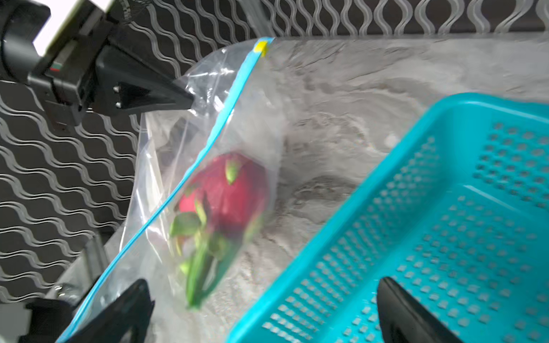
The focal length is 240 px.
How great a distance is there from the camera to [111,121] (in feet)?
1.833

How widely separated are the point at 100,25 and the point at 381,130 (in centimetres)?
38.4

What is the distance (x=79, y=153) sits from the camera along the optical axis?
53.2cm

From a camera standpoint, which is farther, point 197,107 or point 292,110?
point 292,110

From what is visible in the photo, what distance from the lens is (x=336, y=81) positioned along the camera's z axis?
49.9cm

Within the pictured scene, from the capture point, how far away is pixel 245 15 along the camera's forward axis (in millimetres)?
710

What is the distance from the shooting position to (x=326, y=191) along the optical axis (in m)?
0.386

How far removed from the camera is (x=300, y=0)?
603 millimetres

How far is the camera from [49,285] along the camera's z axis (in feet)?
1.874

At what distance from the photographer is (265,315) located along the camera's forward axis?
0.764 ft

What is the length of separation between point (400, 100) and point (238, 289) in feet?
1.272

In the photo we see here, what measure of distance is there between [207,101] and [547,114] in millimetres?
294

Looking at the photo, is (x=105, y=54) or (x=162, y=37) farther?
(x=162, y=37)

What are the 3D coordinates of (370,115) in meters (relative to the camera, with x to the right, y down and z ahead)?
(0.167, -0.092, 0.419)

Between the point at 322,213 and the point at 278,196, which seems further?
the point at 278,196

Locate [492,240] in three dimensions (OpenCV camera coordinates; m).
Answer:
(0.233, 0.069, 0.269)

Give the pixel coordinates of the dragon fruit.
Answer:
[225, 189]

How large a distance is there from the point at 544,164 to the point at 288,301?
266 millimetres
